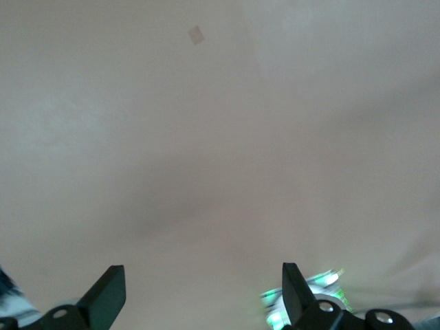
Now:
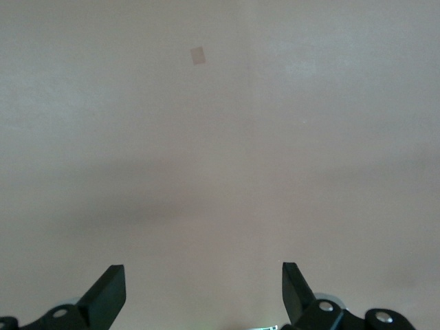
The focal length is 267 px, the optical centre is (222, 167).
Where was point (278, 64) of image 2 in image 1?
[274, 21]
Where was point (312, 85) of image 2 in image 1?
[312, 32]
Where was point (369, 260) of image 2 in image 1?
[409, 189]
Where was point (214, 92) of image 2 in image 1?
[220, 66]
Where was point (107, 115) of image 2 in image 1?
[129, 115]
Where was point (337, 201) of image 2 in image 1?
[363, 139]
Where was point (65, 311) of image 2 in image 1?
on the gripper
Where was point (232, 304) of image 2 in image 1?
[286, 260]
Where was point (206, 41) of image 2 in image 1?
[200, 19]
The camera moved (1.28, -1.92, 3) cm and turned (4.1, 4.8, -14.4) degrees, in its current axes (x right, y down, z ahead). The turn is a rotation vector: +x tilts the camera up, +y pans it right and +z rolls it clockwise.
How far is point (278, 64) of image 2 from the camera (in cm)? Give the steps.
Same point in image 1: (274, 21)
Lens distortion: small
Corrected for the turn = (274, 21) rotated by (-4.1, -4.8, 14.4) degrees = (280, 61)
Shift in y = 61 - 64 = -3 px, too small to triangulate
Depth by eye ≈ 50.7 cm
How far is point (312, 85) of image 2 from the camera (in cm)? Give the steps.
Same point in image 1: (312, 32)
Lens distortion: small
Corrected for the turn = (312, 32) rotated by (-4.1, -4.8, 14.4) degrees = (312, 80)
Shift in y = 80 - 85 = -5 px, too small to triangulate
Depth by eye ≈ 51.7 cm
